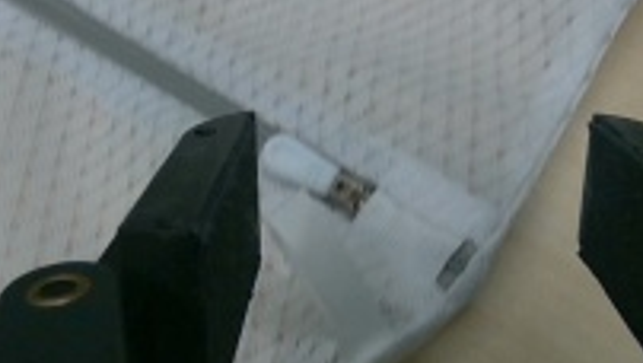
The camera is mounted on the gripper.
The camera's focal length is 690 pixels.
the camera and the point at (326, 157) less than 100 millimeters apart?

no

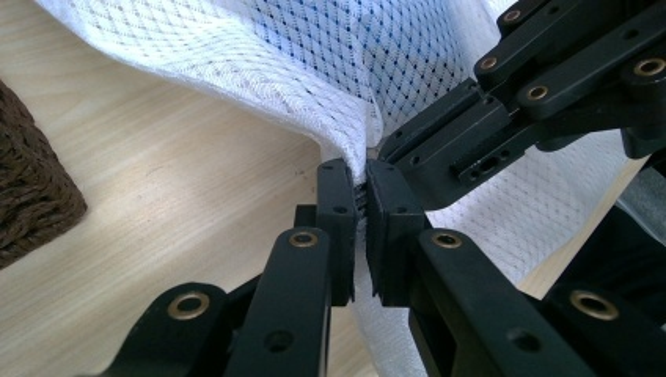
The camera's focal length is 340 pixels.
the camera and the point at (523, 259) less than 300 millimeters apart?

yes

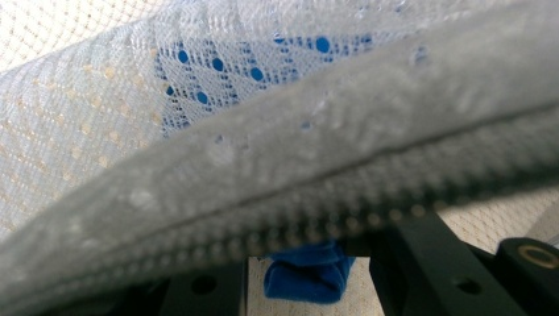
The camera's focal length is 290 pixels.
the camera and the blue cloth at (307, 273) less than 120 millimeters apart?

yes

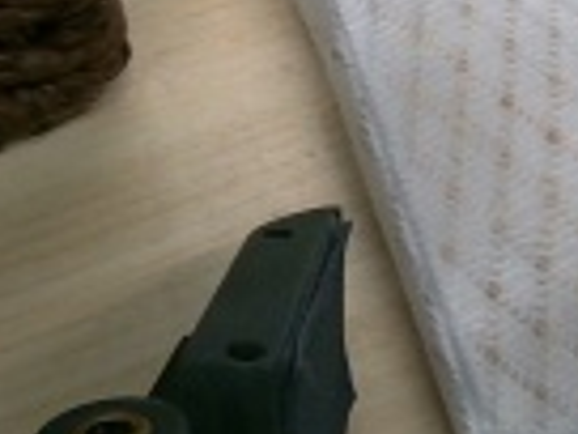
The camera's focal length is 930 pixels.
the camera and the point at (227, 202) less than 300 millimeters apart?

yes

